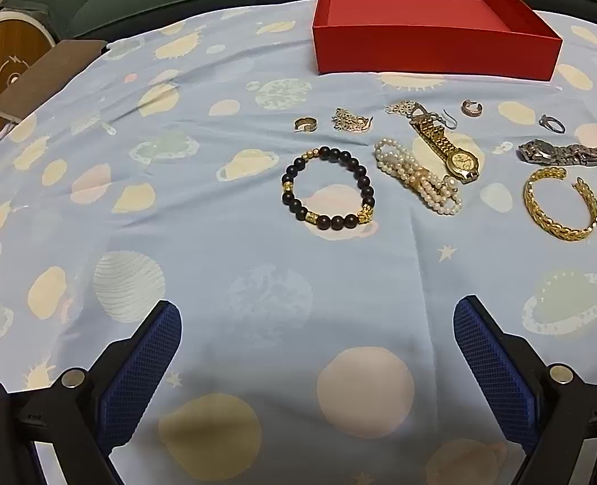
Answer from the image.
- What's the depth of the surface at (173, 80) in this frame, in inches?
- 13.3in
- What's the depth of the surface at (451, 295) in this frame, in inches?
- 6.8in
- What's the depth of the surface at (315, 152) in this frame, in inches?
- 9.4in
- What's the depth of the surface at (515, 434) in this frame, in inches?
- 2.5in
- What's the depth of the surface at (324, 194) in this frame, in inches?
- 8.7in
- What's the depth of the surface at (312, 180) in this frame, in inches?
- 9.0in
